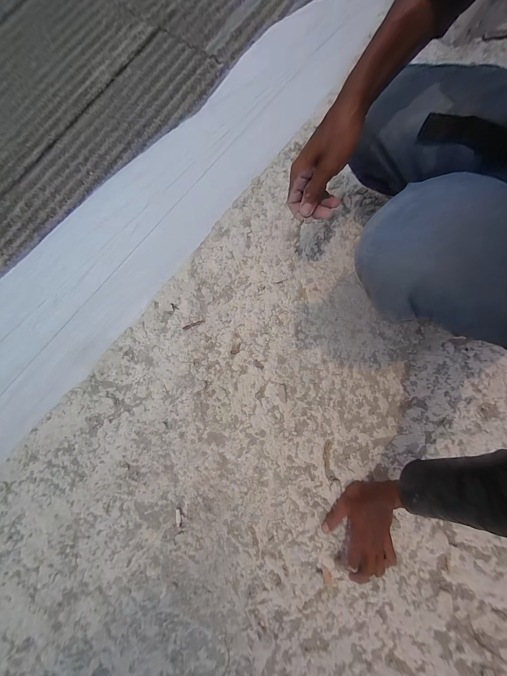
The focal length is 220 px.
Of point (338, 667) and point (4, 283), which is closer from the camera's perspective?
point (338, 667)

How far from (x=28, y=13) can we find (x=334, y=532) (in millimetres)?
2740

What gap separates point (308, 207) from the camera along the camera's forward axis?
1.153 ft

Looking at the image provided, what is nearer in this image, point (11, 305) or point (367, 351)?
point (367, 351)

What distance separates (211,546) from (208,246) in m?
0.67

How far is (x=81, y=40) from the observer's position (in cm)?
123.7

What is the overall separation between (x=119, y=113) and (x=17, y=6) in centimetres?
81.3

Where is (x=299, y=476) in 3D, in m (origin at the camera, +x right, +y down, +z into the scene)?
(0.099, 0.298, 0.471)

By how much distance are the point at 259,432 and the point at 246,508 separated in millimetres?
153

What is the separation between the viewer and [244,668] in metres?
0.42

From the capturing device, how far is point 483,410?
49.2 cm

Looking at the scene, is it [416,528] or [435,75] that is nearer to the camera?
[435,75]

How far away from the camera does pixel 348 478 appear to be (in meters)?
0.47

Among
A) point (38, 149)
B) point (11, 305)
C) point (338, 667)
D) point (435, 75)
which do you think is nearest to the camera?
point (435, 75)

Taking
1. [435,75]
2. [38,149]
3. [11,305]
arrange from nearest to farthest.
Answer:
[435,75]
[11,305]
[38,149]

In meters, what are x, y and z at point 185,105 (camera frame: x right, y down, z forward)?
(-0.398, -1.354, 1.277)

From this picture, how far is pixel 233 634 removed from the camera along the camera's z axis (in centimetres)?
43.0

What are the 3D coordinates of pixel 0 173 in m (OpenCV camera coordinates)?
(-1.368, -0.888, 1.184)

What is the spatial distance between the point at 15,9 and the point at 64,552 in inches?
101.64

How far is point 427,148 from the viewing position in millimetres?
338

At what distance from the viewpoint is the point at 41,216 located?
46.07 inches

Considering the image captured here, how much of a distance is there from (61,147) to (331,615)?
2155 millimetres

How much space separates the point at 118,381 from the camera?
1.644ft
